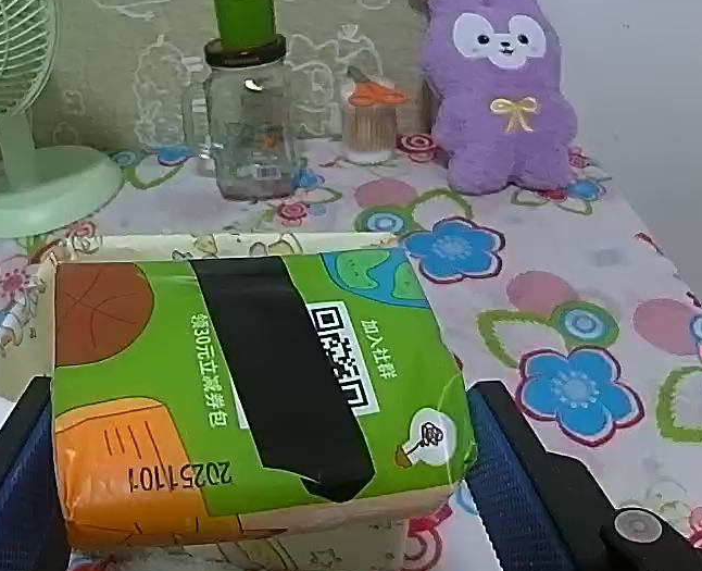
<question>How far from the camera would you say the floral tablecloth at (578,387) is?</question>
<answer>39.3 centimeters</answer>
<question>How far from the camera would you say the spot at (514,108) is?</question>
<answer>56.8 centimeters</answer>
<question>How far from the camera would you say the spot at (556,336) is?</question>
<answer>43.3 centimeters</answer>
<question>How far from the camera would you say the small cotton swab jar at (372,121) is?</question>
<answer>62.1 centimeters</answer>
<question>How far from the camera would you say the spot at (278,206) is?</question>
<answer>59.3 centimeters</answer>
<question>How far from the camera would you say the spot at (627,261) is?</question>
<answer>49.9 centimeters</answer>
